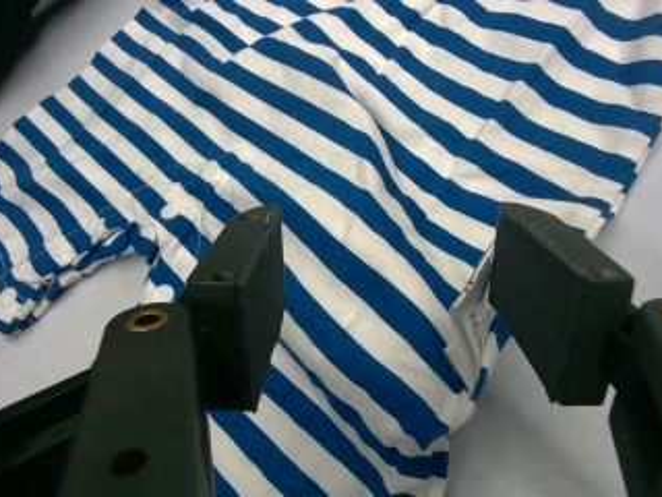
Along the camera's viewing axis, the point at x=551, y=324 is 77 millimetres out.
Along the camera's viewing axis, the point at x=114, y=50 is 283 millimetres out.
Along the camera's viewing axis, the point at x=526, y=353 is 86 millimetres out.
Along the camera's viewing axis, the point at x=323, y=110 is 187 millimetres out.
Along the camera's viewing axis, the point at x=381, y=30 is 203 millimetres out.
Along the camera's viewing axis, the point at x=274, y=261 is 100 millimetres out.
